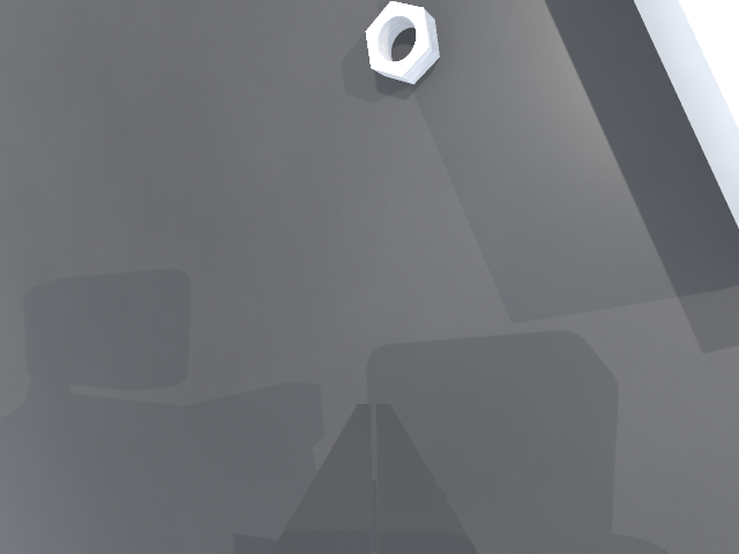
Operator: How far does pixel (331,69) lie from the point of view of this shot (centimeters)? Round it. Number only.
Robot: 11
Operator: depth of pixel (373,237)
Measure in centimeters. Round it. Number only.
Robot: 11
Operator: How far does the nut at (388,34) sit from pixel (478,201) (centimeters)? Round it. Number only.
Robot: 4
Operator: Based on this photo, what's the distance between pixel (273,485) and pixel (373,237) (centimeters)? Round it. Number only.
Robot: 8
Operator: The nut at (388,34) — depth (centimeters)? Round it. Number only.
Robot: 9
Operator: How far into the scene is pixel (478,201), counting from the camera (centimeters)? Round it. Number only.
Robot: 9
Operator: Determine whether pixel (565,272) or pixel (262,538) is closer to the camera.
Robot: pixel (565,272)
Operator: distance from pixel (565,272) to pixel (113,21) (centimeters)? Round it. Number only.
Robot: 15
